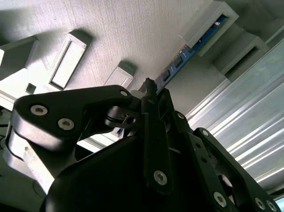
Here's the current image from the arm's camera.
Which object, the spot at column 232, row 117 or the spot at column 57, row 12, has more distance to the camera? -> The spot at column 232, row 117
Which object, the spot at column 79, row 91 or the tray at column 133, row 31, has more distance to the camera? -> The tray at column 133, row 31
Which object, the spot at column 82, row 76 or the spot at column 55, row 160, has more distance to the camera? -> The spot at column 82, row 76
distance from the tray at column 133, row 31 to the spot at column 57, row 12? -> 6.3 cm
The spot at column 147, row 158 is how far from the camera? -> 7.4 cm
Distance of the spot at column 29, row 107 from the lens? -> 7.4 cm
